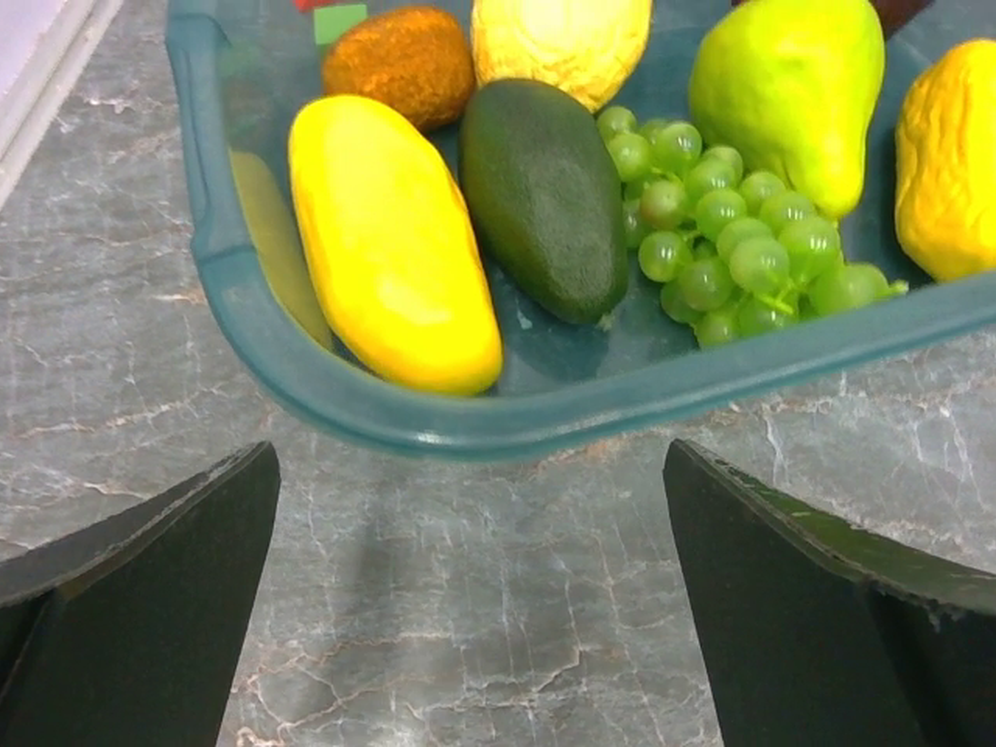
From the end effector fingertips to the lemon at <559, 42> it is 7.2 inches.
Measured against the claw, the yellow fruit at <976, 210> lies right.
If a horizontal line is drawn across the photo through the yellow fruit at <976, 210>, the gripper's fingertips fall below it.
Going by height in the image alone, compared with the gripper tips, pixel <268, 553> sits lower.
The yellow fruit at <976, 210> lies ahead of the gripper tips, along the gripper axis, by 4.4 inches.
